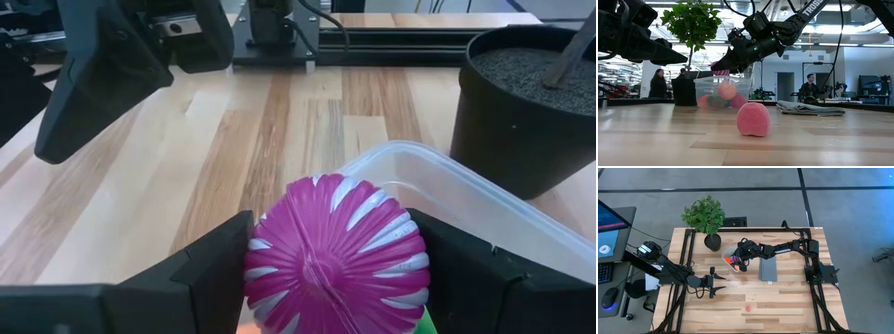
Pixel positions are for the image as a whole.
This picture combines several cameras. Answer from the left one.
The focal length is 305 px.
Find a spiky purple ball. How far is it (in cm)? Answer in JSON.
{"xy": [336, 255], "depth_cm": 7.6}
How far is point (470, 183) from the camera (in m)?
0.15
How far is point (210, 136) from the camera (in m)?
0.31
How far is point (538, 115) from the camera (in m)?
0.17
